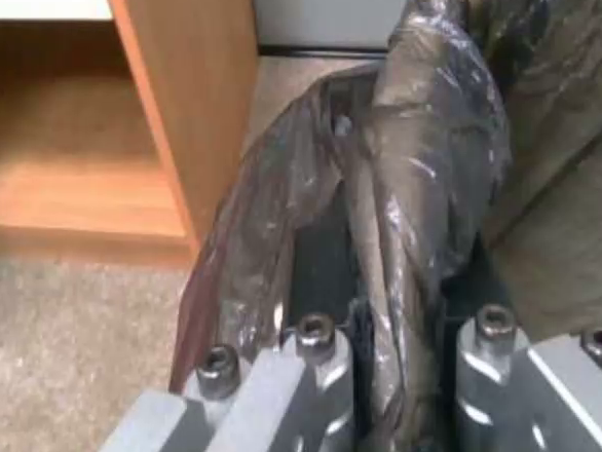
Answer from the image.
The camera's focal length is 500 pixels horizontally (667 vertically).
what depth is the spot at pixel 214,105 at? It's roughly 23 in from the lens.
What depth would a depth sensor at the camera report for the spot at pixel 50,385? Estimated at 22 in.
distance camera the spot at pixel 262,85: It's about 29 in away.
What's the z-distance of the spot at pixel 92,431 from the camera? I'd estimate 21 in.
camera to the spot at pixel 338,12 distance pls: Maybe 28 in.
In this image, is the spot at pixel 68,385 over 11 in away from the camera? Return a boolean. True
